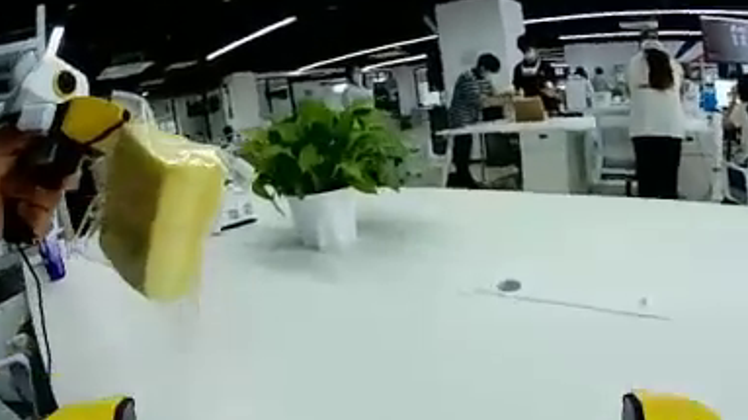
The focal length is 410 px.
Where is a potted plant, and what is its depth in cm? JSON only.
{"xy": [323, 155], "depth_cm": 81.6}
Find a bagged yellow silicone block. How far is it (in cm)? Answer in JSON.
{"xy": [166, 180], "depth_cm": 18.2}
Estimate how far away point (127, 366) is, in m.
0.500
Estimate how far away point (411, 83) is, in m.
5.874
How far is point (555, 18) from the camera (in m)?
5.445
